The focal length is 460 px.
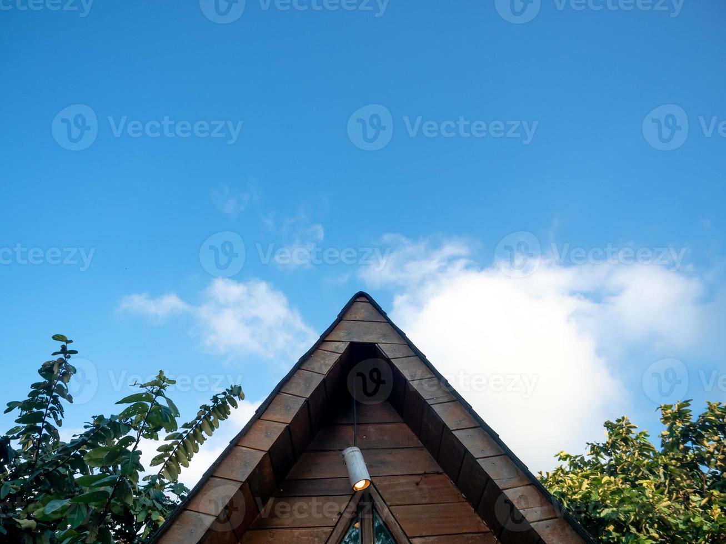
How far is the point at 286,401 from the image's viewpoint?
3754mm

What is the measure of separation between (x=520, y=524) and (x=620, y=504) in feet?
15.6

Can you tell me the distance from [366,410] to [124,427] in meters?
2.46

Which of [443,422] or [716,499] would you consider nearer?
[443,422]

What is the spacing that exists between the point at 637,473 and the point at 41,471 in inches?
415

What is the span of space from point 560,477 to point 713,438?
4446mm

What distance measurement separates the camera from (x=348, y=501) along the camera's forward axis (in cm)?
389

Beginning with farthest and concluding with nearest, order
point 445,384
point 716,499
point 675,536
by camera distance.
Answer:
point 716,499 → point 675,536 → point 445,384

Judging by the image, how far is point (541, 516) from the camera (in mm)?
3129

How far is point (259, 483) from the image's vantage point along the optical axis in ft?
11.7

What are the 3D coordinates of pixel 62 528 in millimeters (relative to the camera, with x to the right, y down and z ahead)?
(-3043, 2596, 4656)

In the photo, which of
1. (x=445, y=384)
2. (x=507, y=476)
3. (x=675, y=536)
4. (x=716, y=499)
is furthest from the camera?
(x=716, y=499)

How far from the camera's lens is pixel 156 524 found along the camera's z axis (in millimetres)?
5418

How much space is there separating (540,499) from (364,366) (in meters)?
1.90

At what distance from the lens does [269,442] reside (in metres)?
3.51

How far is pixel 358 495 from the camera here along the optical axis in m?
3.93

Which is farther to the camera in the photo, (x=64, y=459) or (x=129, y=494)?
(x=64, y=459)

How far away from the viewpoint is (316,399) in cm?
411

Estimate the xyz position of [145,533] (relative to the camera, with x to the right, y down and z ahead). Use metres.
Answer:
(-2.58, 3.11, 5.45)

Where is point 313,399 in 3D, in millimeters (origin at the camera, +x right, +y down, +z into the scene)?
(-438, 1118, 4031)

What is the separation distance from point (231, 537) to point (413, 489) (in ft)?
4.98

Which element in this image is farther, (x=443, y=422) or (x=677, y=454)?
(x=677, y=454)

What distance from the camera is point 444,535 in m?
3.68
